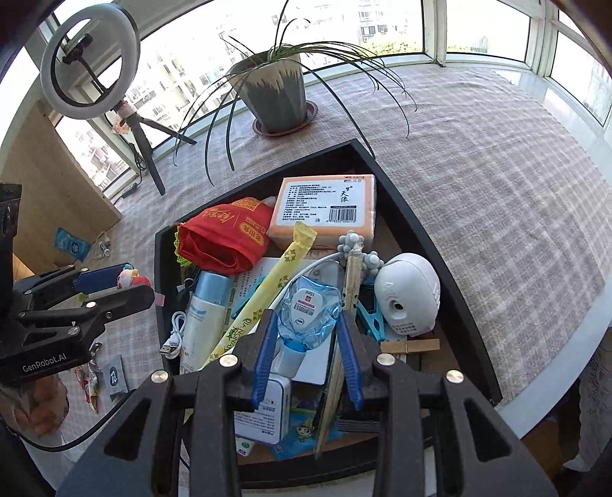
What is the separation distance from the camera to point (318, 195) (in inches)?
10.02

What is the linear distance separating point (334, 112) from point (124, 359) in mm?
597

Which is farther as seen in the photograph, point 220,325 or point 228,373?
point 220,325

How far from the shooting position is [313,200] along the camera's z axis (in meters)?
0.253

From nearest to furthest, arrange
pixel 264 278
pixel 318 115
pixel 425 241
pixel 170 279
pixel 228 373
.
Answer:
pixel 228 373
pixel 425 241
pixel 264 278
pixel 170 279
pixel 318 115

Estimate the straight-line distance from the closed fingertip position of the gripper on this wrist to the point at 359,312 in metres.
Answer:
0.097

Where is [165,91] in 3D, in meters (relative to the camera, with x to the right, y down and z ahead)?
(-0.354, -0.409, 0.399)

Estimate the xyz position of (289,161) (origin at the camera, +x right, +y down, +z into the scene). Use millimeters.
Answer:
(-28, -153, 361)

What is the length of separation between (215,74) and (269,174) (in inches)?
16.63

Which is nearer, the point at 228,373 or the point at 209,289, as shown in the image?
the point at 228,373

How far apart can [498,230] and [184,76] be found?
713 millimetres

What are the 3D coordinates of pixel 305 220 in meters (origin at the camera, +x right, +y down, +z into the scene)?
(-0.002, -0.037, 0.245)

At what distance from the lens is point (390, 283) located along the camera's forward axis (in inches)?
7.19

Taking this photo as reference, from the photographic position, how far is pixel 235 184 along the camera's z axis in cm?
36.8

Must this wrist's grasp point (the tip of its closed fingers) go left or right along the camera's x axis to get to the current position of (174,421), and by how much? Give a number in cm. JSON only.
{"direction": "left", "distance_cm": 4.4}

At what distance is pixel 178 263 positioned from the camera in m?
0.316

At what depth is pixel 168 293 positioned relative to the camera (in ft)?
0.883

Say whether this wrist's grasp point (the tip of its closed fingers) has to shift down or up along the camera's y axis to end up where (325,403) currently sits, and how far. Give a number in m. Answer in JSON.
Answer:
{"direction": "down", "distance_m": 0.100}

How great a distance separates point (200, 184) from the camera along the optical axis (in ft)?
1.290

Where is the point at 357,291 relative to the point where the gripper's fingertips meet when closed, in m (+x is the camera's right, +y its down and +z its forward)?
(0.042, -0.005, 0.069)

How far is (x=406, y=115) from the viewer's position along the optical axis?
357mm

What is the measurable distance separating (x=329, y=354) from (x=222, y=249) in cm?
14.5

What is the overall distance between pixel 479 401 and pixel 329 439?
0.658ft

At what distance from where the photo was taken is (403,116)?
357 millimetres

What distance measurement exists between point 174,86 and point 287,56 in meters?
0.350

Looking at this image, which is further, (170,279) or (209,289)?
(170,279)

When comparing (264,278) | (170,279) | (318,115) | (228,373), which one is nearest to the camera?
(228,373)
